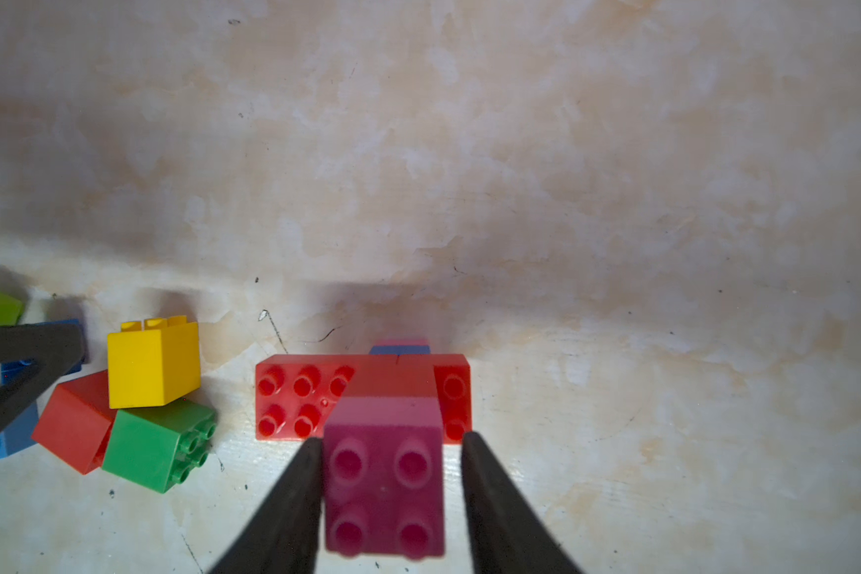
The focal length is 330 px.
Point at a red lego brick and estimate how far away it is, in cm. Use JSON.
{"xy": [75, 424], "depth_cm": 18.3}
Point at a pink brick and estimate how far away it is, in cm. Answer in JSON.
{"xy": [382, 432], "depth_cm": 8.5}
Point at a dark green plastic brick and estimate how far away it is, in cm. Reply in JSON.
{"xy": [157, 448], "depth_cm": 17.9}
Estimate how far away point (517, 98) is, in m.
0.203
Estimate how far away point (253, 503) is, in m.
0.206
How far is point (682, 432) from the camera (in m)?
0.188
